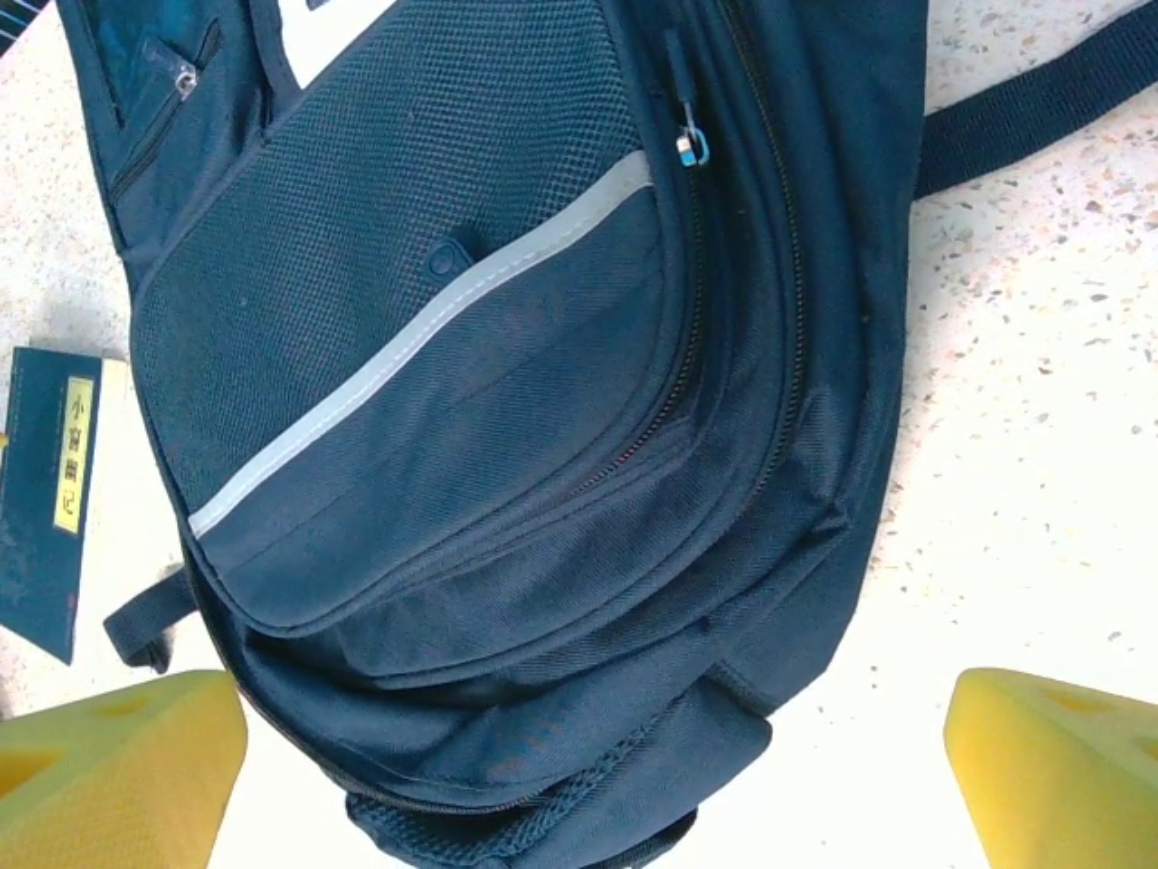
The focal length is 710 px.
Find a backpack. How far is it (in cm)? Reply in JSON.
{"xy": [507, 401], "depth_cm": 18.2}
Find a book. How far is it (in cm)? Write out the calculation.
Pixel: (46, 491)
Endpoints: (27, 639), (59, 351)
Span in pixels = √((59 − 27)² + (639 − 351)²) = 290 px
Real span ≈ 19.1 cm
Distance = focal length × real span / span in pixels = 710 × 19.1 / 290 = 46.8 cm
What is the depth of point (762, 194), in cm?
16.2
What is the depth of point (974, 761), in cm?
8.7
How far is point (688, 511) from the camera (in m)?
0.16
